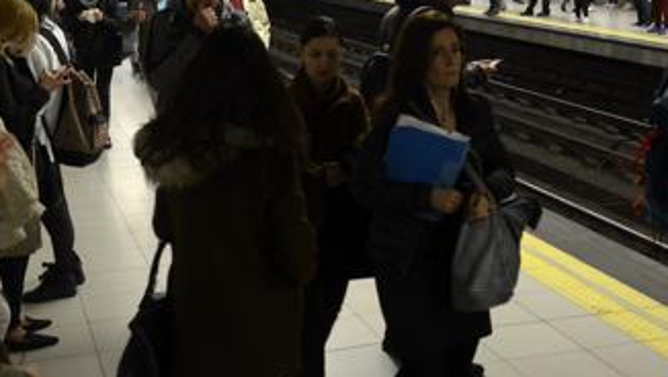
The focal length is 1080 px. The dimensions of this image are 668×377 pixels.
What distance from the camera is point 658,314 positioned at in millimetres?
5453

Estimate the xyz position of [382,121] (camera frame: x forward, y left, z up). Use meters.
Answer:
(3.41, -0.15, 0.21)

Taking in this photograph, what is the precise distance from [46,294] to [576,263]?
3023 mm

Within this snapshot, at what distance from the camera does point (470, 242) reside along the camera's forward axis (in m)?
3.29

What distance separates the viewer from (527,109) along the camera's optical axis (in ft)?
51.2

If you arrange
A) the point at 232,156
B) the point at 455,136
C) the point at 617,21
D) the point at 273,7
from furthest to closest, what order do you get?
the point at 273,7 → the point at 617,21 → the point at 455,136 → the point at 232,156

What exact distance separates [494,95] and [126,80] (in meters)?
5.75

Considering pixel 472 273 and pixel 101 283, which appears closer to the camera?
pixel 472 273

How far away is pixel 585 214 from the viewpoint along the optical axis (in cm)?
974

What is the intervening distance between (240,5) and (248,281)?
13.8 ft

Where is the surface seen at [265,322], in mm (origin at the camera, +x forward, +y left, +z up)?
(2913, 180, -355)

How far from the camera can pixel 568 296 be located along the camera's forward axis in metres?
5.75

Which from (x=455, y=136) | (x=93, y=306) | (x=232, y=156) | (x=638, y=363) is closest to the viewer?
(x=232, y=156)

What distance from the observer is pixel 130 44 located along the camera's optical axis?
1077cm

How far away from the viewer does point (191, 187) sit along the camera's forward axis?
2.83 m

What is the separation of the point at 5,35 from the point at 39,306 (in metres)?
1.65

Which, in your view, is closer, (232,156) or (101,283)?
(232,156)

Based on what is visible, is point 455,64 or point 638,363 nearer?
point 455,64

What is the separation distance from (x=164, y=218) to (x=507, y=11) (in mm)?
22284

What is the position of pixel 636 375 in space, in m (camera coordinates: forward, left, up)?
(4.66, -1.32, -0.82)

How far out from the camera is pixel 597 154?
1233cm

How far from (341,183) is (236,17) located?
182 centimetres

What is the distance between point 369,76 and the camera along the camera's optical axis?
4.24m
